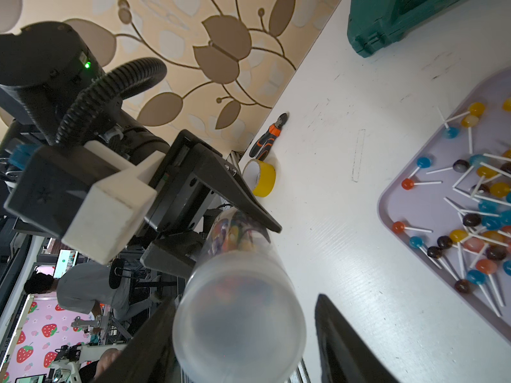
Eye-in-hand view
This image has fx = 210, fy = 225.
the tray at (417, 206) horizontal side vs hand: Right.
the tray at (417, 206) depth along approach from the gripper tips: 18.3 cm.
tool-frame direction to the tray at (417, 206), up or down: Down.
